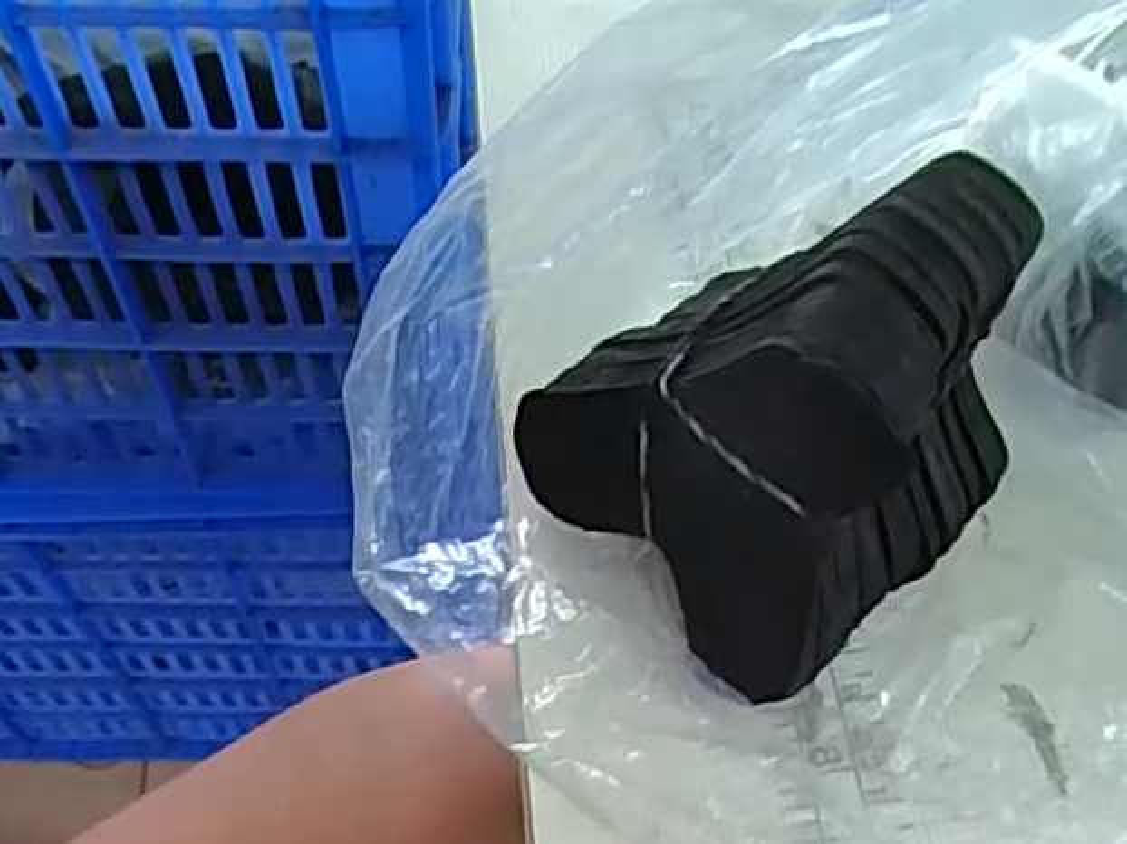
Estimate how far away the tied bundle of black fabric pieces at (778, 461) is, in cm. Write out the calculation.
Opposite edges: (587, 531), (974, 155)
Real size ~ 10.0 cm
Size in the image = sqrt((974 - 587)**2 + (531 - 155)**2) = 540 px
Focal length ~ 1190 px
Depth = focal length * real size / size in the image = 1190 * 10.0 / 540 = 22.0 cm
